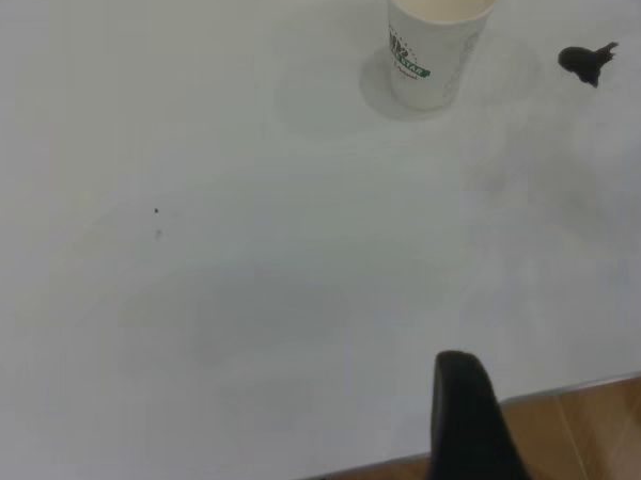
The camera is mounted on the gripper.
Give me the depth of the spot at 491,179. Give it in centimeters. Roughly 55 centimeters from the viewpoint.
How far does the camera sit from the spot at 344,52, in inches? Its depth is about 24 inches.
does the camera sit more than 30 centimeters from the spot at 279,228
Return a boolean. True
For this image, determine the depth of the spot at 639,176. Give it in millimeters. Close to 546 millimeters.
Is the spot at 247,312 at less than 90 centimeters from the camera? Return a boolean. True
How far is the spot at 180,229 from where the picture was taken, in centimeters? Roughly 54 centimeters from the viewpoint.
